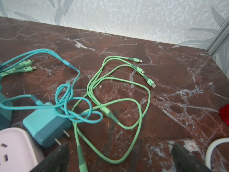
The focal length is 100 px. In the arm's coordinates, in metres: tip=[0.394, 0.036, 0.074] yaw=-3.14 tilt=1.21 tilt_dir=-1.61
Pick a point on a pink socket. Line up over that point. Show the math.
Pink socket: pixel (3, 153)
Where the gripper would land: (113, 161)
Error right in the image ~ -0.120 m
Error up in the image ~ 0.000 m
Image right, in the arm's axes = (cos(yaw), sin(yaw)) = (cos(-3.14), sin(-3.14)) = (-1.000, -0.002)
Image up, in the arm's axes = (-sin(yaw), cos(yaw)) = (0.002, -1.000)
Move = error right * image right + error up * image up = -0.120 * (-1.000, -0.002) + 0.000 * (0.002, -1.000) = (0.120, 0.000) m
New position = tip + move = (0.394, 0.036) + (0.120, 0.000) = (0.514, 0.036) m
Length of the move = sqrt(0.120**2 + 0.000**2) = 0.120 m
Lined up to begin with (within 0.02 m)? 0.120 >= 0.02, so no
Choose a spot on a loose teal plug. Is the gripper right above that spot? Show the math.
Loose teal plug: pixel (46, 123)
Where the gripper would land: (113, 161)
Error right in the image ~ -0.095 m
Error up in the image ~ 0.036 m
Image right, in the arm's axes = (cos(yaw), sin(yaw)) = (cos(-3.14), sin(-3.14)) = (-1.000, -0.002)
Image up, in the arm's axes = (-sin(yaw), cos(yaw)) = (0.002, -1.000)
Move = error right * image right + error up * image up = -0.095 * (-1.000, -0.002) + 0.036 * (0.002, -1.000) = (0.095, -0.036) m
New position = tip + move = (0.394, 0.036) + (0.095, -0.036) = (0.489, 0.000) m
Length of the move = sqrt(0.095**2 + (-0.036)**2) = 0.102 m
Lined up (within 0.02 m)? 0.102 >= 0.02, so no
